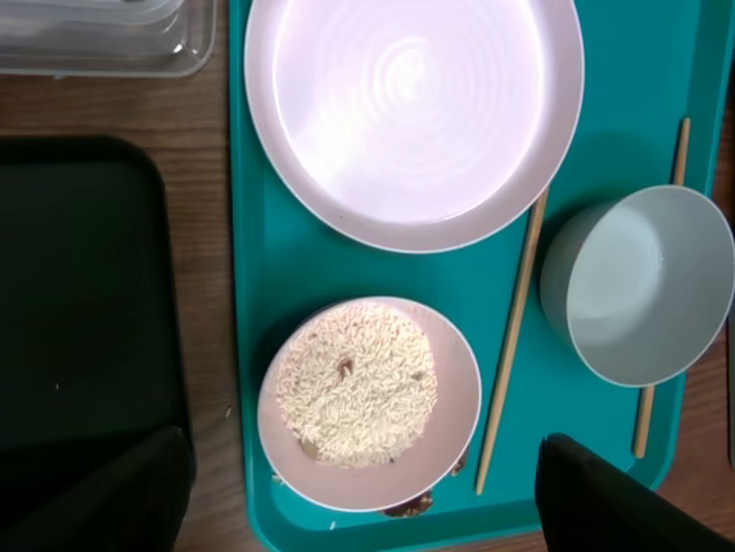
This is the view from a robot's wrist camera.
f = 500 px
(1) What is the fingertip distance to the small brown food scrap @ (417, 506)?
[A] 12 cm [B] 42 cm [C] 23 cm
Solution: C
(2) tcp to the chopstick @ (515, 316) along the approach axis, how far
[A] 20 cm [B] 66 cm [C] 36 cm [D] 118 cm
Solution: A
(3) Robot, is the white plate @ (417, 92) under 10 cm from your finger tips?
[A] No [B] Yes
Solution: A
